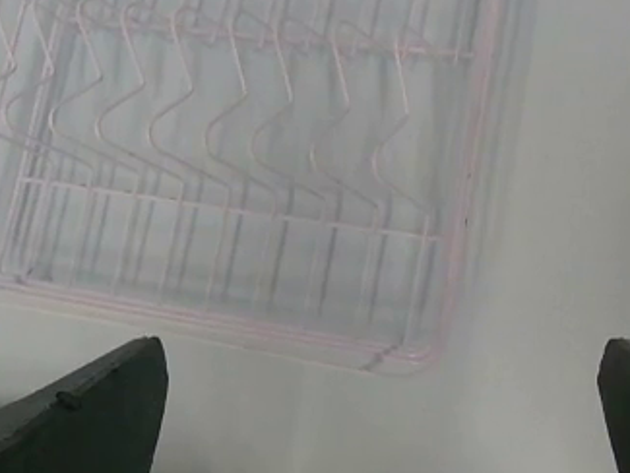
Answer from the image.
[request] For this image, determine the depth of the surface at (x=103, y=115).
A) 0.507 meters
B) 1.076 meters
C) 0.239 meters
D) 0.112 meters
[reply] A)
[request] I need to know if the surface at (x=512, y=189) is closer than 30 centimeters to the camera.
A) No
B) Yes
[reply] A)
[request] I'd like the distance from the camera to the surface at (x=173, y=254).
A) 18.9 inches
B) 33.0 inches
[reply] A)
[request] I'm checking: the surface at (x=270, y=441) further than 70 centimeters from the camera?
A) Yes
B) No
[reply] B)
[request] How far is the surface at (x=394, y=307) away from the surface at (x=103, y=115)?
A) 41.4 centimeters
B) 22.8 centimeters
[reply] B)
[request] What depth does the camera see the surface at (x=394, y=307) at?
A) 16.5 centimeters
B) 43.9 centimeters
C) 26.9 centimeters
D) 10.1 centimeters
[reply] B)
